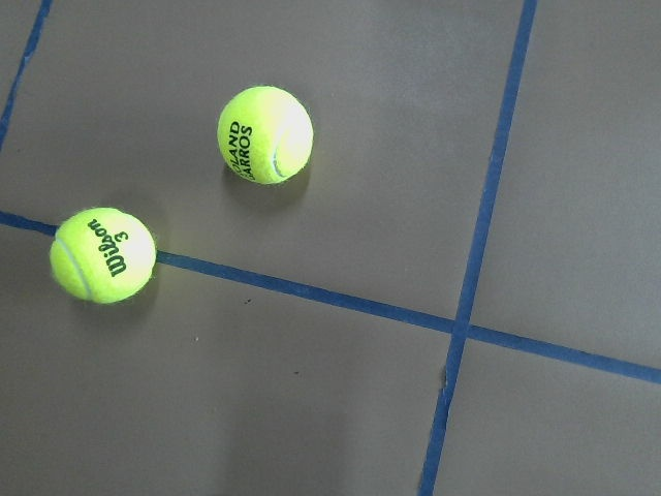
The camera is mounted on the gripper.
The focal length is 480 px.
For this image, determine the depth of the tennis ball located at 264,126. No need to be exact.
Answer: 31 centimeters
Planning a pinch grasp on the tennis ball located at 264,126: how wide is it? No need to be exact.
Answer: 7 centimeters
